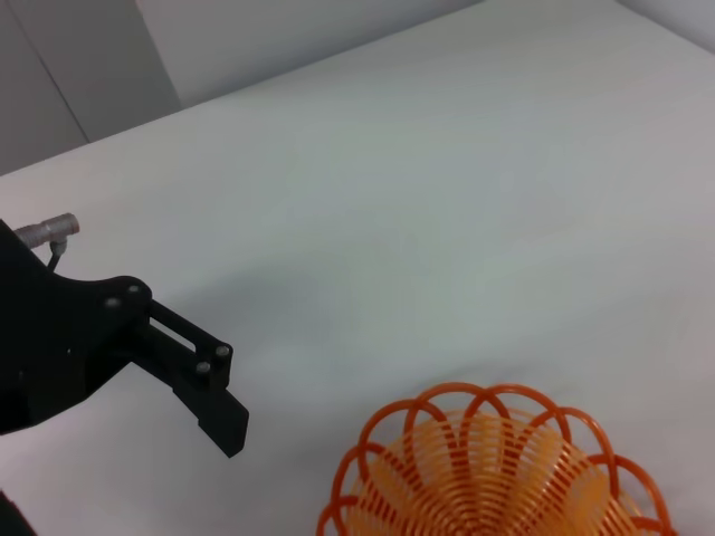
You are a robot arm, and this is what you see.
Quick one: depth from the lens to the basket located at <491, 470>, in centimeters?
Its depth is about 27.9 cm.

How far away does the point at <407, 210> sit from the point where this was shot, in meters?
Somewhere near 0.461 m.

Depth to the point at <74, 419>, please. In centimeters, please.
38.8 cm from the camera.

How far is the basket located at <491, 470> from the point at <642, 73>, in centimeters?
Around 37.0 cm, point to point.

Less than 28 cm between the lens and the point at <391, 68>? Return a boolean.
false

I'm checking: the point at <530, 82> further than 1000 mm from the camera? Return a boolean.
false

